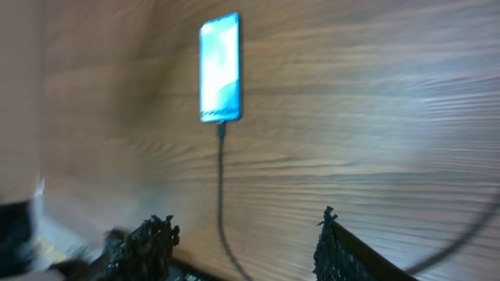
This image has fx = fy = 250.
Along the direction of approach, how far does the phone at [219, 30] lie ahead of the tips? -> Roughly 34.4 cm.
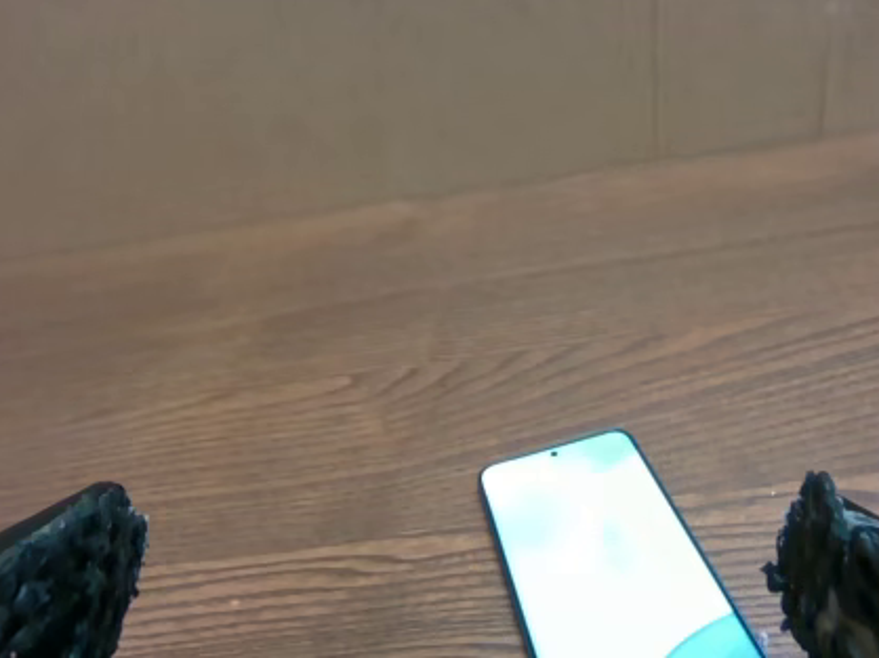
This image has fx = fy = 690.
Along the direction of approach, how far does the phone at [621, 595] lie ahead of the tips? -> Roughly 10.5 cm.
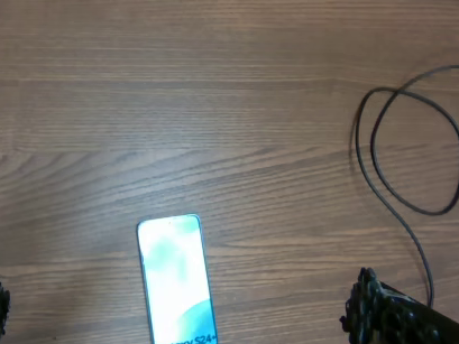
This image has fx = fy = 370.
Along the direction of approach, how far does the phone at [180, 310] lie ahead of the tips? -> Roughly 22.9 cm.
